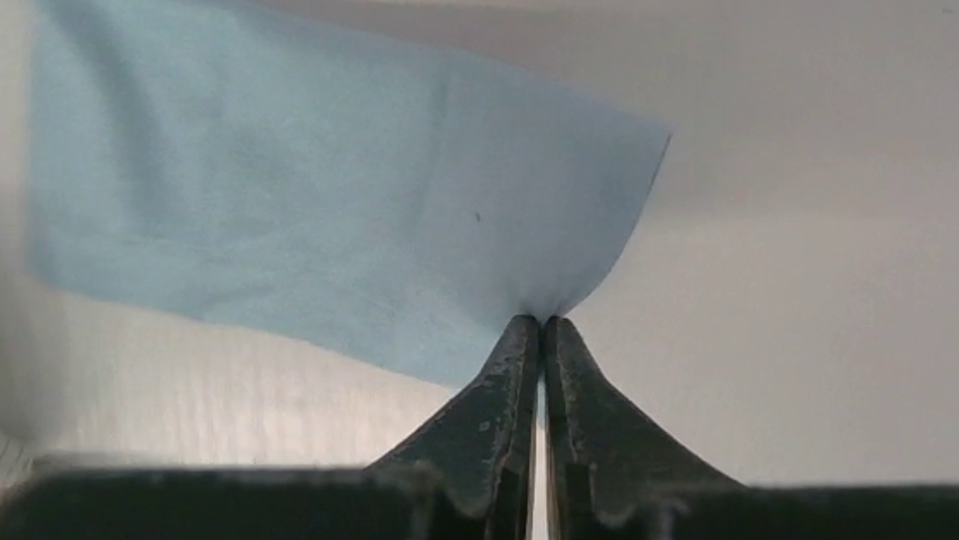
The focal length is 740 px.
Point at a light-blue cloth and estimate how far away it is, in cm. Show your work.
Location: (342, 188)
Edges: (31, 108), (612, 263)
Apparent size = √((612 - 31)² + (263 - 108)²) = 601 px
True size ≈ 13.2 cm
Depth = focal length × true size / apparent size = 740 × 13.2 / 601 = 16.3 cm
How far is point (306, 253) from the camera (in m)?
0.171
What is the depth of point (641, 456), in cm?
8.0
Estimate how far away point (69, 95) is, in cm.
15.8
